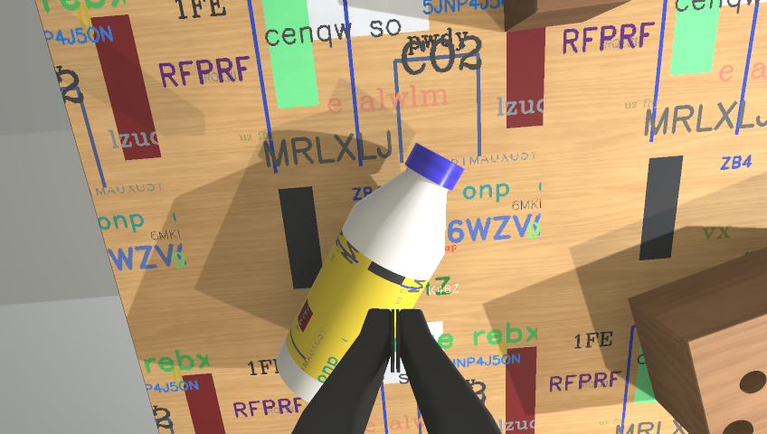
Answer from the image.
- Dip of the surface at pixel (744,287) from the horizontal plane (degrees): 90°
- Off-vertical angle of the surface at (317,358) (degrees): 70°
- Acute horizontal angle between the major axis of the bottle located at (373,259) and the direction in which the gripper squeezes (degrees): 62°
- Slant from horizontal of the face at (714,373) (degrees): 0°
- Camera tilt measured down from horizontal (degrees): 75°
